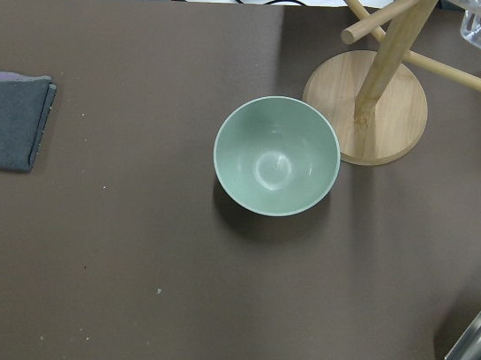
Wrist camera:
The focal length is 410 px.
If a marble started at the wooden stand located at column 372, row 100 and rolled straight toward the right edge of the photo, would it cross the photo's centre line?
no
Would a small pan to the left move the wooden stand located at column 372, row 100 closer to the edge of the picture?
yes
